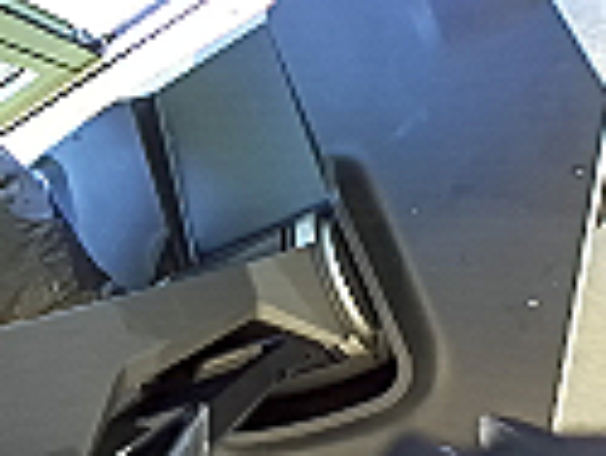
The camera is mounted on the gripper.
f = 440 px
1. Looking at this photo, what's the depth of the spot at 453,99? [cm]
38.7 cm.
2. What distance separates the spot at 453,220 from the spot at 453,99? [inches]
4.2 in.
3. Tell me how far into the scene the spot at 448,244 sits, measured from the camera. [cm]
37.1 cm.
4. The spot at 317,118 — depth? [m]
0.433 m.
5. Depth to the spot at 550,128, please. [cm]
35.8 cm.
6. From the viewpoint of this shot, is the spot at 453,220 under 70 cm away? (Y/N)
Y.
